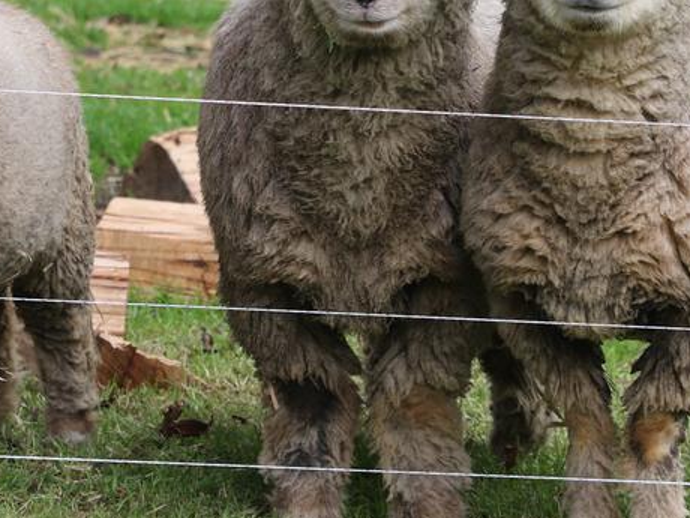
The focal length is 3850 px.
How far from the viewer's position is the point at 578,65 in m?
10.5

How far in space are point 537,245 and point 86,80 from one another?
29.7 ft

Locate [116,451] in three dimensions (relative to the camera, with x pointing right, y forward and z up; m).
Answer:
(-0.76, 12.86, -0.64)

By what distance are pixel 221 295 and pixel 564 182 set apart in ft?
5.59

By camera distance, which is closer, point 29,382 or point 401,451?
point 401,451

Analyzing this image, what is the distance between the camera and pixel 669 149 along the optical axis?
35.0 feet

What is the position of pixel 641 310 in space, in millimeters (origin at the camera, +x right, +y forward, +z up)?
(833, 10830, -143)

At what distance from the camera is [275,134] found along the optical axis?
37.3 feet

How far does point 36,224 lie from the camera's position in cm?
1253

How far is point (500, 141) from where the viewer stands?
35.7 feet

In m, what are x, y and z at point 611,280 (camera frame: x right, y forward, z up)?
(0.74, 10.65, -0.06)

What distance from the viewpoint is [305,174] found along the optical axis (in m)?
11.3

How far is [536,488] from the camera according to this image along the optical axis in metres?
12.6

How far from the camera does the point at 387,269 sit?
11238 mm

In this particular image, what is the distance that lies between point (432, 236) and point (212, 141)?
0.99m

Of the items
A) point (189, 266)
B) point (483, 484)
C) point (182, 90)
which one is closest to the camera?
point (483, 484)

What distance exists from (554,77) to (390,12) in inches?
19.0

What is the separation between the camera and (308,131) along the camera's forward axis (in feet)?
36.7

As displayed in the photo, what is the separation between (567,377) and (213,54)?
190 centimetres

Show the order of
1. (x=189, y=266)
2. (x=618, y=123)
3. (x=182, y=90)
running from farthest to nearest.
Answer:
(x=182, y=90) → (x=189, y=266) → (x=618, y=123)

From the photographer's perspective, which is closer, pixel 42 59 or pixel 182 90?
pixel 42 59

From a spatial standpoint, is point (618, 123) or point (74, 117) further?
point (74, 117)

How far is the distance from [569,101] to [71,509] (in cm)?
220
